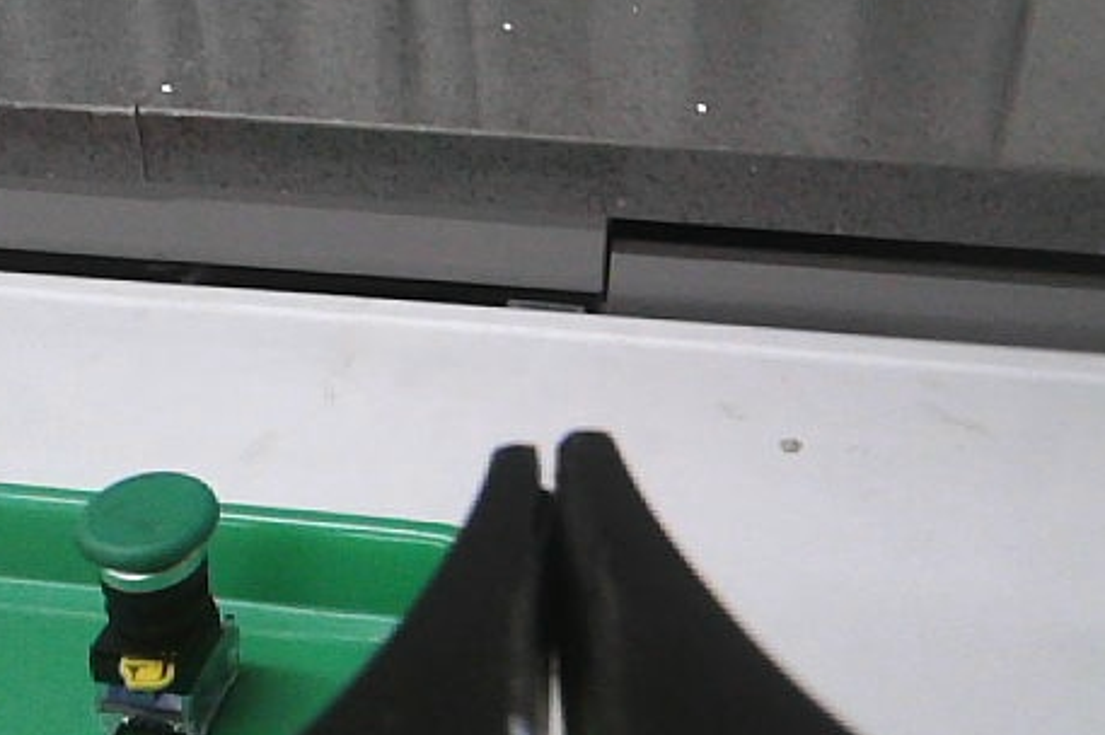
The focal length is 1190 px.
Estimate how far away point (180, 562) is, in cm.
32.9
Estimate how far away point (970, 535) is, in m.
0.452
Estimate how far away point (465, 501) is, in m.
0.460
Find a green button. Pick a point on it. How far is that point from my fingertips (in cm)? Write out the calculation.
Where the fingertips would meet: at (572, 530), depth ≈ 11.7 cm
Green button: at (148, 521), depth ≈ 33.3 cm
Ahead = object depth − fingertip depth = 33.3 − 11.7 = 21.6 cm
Right of the fingertips ≈ -11.2 cm
Down from the fingertips ≈ 5.6 cm
Distance = √(ahead² + right² + down²) = √(21.6² + (-11.2)² + 5.6²) = 25.0 cm
